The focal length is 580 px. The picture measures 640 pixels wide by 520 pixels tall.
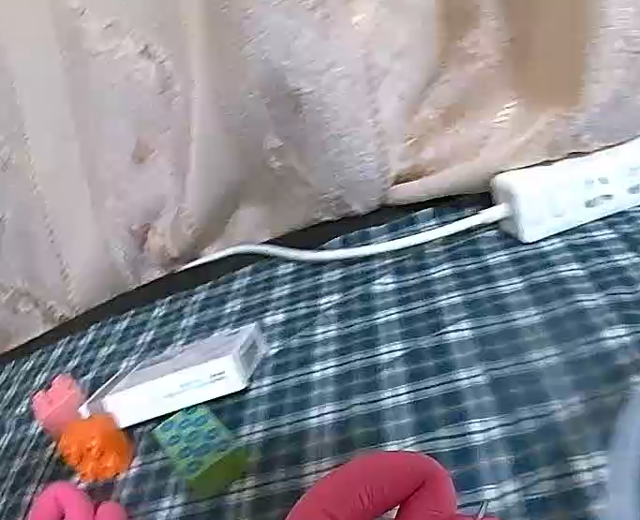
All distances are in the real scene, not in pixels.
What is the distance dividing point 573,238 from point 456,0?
20.4cm

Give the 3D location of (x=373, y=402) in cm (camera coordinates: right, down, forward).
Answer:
(2.6, 6.8, 27.1)

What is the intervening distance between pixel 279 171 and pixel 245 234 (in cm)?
8.2

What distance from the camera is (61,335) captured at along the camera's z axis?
52.2 cm

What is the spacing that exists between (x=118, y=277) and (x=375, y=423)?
0.347 metres

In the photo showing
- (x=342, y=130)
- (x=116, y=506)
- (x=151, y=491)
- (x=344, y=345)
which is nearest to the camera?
(x=116, y=506)

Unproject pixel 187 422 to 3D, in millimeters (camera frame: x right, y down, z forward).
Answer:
(-69, 81, 285)

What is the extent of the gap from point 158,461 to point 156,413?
0.026 metres

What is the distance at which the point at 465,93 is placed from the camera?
44.5 cm

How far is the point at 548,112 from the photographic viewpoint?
36.0 centimetres

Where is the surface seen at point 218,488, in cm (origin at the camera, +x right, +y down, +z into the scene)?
(-4.8, 10.3, 24.9)

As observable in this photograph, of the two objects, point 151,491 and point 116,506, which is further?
point 151,491

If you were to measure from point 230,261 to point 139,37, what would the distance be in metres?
0.211

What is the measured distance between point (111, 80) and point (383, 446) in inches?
14.44

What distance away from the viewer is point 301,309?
38.3 cm

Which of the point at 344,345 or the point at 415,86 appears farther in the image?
the point at 415,86

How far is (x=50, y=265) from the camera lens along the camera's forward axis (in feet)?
1.723

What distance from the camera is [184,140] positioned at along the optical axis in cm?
45.6

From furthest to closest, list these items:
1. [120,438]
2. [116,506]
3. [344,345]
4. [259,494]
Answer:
[344,345] > [120,438] > [259,494] > [116,506]

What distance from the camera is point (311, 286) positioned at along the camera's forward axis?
1.349 ft

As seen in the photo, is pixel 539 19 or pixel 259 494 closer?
pixel 259 494

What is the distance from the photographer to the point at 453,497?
125 mm

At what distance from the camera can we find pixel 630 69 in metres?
0.312
